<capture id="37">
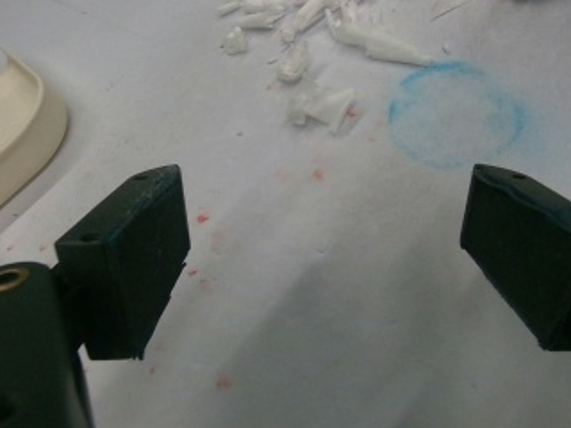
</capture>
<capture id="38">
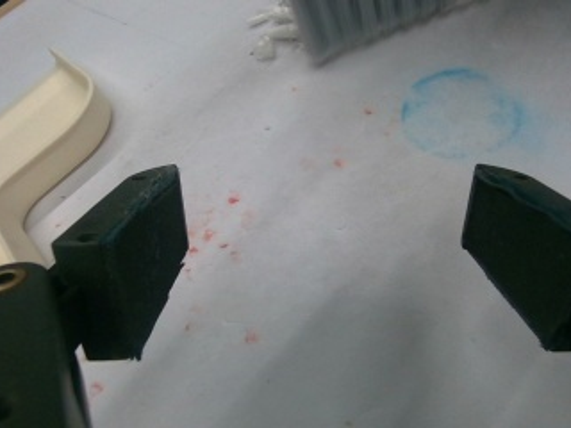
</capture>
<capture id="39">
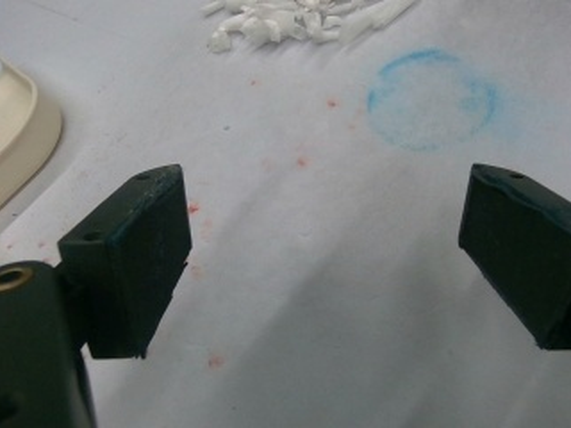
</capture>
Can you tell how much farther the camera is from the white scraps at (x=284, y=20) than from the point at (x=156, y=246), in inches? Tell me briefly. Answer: 3.9 inches farther.
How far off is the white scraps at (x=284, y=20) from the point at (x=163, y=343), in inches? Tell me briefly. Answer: Looks like 6.0 inches.
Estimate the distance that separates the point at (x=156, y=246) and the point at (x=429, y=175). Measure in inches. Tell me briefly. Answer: They're about 3.5 inches apart.
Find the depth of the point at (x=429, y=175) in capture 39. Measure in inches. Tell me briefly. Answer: Roughly 5.0 inches from the viewpoint.
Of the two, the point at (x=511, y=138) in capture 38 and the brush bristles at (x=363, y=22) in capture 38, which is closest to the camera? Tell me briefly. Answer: The point at (x=511, y=138) in capture 38.
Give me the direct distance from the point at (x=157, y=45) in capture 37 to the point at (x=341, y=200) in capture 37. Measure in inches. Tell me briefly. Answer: I'd say 5.7 inches.
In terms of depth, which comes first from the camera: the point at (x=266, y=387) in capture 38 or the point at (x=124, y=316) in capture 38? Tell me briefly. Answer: The point at (x=124, y=316) in capture 38, by the look of it.
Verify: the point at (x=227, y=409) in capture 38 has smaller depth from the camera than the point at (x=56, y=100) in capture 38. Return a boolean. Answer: True
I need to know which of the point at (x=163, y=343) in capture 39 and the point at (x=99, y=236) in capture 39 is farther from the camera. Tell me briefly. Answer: The point at (x=163, y=343) in capture 39, it's more distant.
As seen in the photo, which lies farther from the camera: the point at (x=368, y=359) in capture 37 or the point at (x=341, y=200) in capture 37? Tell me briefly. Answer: It would be the point at (x=341, y=200) in capture 37.
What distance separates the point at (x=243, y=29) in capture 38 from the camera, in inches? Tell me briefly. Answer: The point at (x=243, y=29) in capture 38 sits about 9.0 inches away.
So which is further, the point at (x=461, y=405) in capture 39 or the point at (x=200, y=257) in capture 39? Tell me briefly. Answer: The point at (x=200, y=257) in capture 39 is the more distant one.
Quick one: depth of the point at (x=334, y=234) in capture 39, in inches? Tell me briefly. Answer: Estimated at 5.0 inches.
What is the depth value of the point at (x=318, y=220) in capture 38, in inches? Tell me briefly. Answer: Depth: 5.7 inches.
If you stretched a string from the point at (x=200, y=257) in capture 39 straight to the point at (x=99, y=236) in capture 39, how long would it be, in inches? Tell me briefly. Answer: Looks like 2.6 inches.
